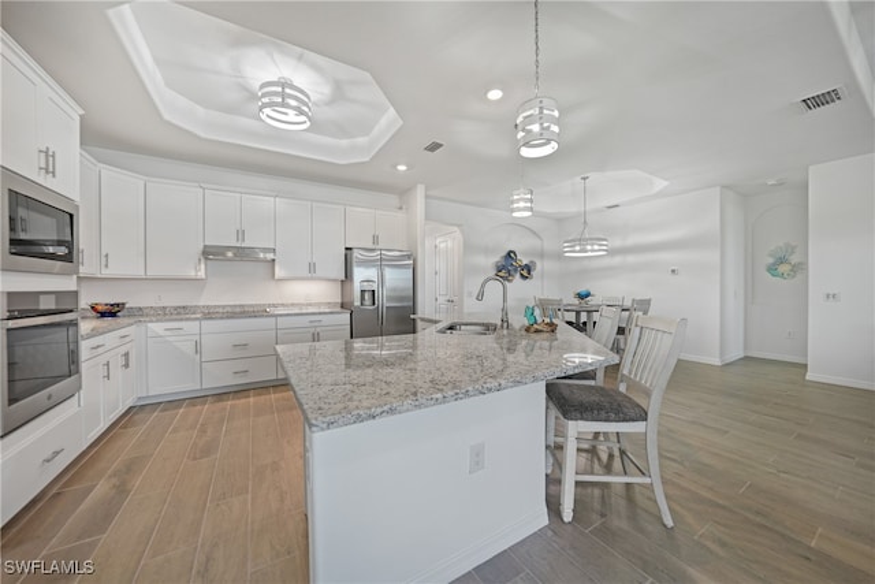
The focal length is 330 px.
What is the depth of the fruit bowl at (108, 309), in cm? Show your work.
Edges: (89, 307), (125, 307)
True size ≈ 35.6 cm
Size in pixels = 125 − 89 = 36 px
Distance from the camera = focal length × true size ÷ size in pixels = 330 × 35.6 ÷ 36 = 326.3 cm
